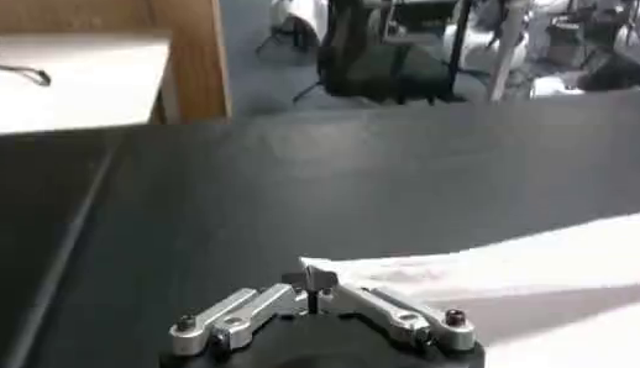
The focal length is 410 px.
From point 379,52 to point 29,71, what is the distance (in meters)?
1.24

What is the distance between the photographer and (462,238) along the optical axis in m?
0.44

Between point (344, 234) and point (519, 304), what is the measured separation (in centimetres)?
17.2

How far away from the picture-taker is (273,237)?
0.43 m

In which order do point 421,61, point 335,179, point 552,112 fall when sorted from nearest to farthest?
point 335,179, point 552,112, point 421,61

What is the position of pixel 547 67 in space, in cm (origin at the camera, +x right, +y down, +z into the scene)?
(165.1, -85.1, 307.6)

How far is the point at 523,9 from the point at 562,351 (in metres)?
1.81

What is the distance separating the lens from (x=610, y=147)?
1.949ft

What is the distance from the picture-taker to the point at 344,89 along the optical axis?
178.4 cm

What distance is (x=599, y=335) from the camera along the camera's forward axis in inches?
13.29

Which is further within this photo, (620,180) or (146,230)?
(620,180)

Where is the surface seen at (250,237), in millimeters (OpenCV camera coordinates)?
(-75, 57, 433)

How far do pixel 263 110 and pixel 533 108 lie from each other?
82.82 inches

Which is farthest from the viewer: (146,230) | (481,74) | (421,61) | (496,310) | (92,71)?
(481,74)

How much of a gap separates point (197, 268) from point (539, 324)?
0.30m

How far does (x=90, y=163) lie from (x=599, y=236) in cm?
61.5

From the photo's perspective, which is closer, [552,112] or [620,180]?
[620,180]

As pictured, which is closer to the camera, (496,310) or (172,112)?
(496,310)

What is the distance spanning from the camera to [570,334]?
0.34 metres

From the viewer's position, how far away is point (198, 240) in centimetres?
42.7

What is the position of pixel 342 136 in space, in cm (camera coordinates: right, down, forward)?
(3.2, -7.0, 60.4)

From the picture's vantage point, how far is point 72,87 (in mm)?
776

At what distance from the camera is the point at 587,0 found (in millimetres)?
1968
